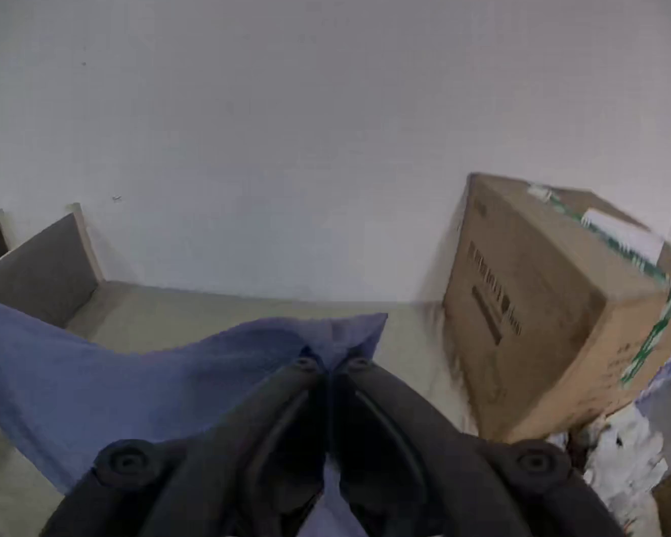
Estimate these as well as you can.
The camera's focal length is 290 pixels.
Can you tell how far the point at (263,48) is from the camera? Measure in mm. 607 millimeters
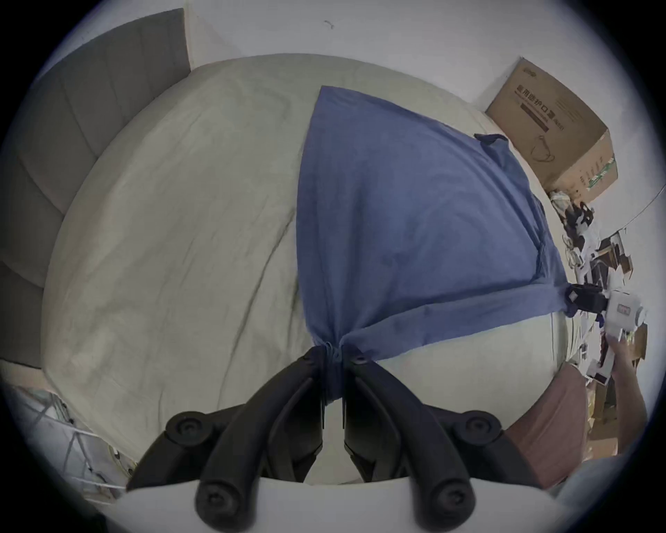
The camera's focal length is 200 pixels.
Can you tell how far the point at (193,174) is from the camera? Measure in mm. 191 millimeters
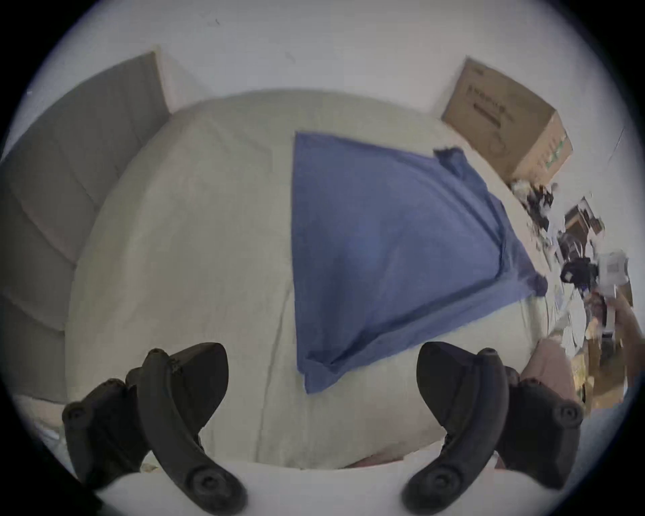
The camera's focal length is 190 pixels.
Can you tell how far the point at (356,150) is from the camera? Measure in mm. 404 millimeters
